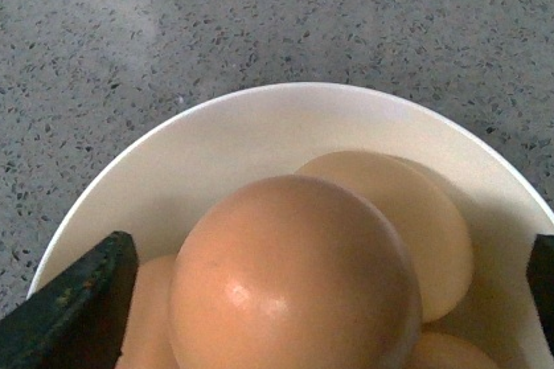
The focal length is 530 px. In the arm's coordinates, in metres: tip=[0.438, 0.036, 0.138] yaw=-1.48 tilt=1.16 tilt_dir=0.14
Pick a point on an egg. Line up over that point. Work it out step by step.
Egg: at (292, 304)
Where the gripper would land: (322, 248)
Gap right in the picture ≈ -0.005 m
Gap up in the picture ≈ -0.018 m
Picture right, in the arm's axes = (cos(yaw), sin(yaw)) = (cos(-1.48), sin(-1.48)) = (0.091, -0.996)
Picture up, in the arm's axes = (-sin(yaw), cos(yaw)) = (0.996, 0.091)
Move = gap right × picture right + gap up × picture up = -0.005 × (0.091, -0.996) + (-0.018) × (0.996, 0.091) = (-0.018, 0.003) m
Goal = tip + move = (0.438, 0.036) + (-0.018, 0.003) = (0.420, 0.039) m
Length of the move = √((-0.018)² + 0.003²) = 0.018 m
Already lined up (within 0.02 m)? 0.018 < 0.02, so yes
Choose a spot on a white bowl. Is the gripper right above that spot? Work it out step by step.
White bowl: at (253, 118)
Where the gripper would land: (322, 248)
Gap right in the picture ≈ -0.017 m
Gap up in the picture ≈ 0.043 m
Picture right, in the arm's axes = (cos(yaw), sin(yaw)) = (cos(-1.48), sin(-1.48)) = (0.091, -0.996)
Picture up, in the arm's axes = (-sin(yaw), cos(yaw)) = (0.996, 0.091)
Move = gap right × picture right + gap up × picture up = -0.017 × (0.091, -0.996) + 0.043 × (0.996, 0.091) = (0.041, 0.021) m
Goal = tip + move = (0.438, 0.036) + (0.041, 0.021) = (0.479, 0.057) m
Length of the move = √(0.041² + 0.021²) = 0.046 m
Lined up (within 0.02 m)? 0.046 ≥ 0.02, so no
